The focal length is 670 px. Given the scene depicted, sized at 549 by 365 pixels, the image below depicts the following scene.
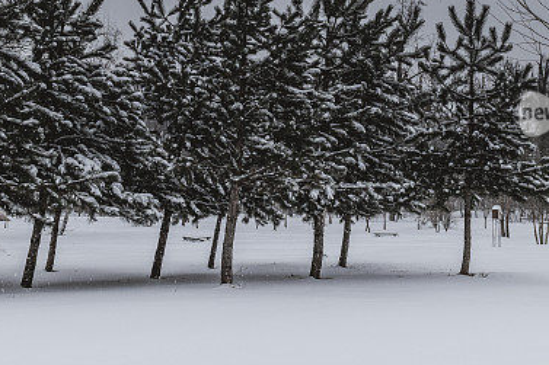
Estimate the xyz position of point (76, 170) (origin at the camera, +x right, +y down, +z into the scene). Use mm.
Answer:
(-5000, -304, 16728)

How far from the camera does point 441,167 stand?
2311 centimetres

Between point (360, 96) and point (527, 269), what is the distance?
9.80 metres

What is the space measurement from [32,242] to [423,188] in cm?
1278

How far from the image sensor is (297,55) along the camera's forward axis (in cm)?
1967

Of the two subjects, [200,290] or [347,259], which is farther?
[347,259]

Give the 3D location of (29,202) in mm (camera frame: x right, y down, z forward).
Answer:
(-5912, 480, 16066)

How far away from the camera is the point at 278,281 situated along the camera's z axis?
20757 millimetres

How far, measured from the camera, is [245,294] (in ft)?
54.3

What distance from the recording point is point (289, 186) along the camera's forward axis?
19804 mm

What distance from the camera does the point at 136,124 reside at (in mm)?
18795

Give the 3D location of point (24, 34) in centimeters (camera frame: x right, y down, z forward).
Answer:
(-619, -366, 1601)

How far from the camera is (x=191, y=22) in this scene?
20793mm

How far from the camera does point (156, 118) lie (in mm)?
20852

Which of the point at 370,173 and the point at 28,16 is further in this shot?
the point at 370,173

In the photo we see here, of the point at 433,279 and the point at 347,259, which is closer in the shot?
the point at 433,279

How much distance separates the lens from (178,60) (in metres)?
20.2

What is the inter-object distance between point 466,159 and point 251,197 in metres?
7.59

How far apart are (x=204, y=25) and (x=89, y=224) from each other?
126 ft

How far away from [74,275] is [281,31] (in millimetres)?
10567

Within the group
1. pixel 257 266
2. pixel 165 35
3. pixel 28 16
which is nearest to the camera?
pixel 28 16

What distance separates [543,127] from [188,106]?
82.2 feet

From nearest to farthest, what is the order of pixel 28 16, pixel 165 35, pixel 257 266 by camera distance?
pixel 28 16
pixel 165 35
pixel 257 266
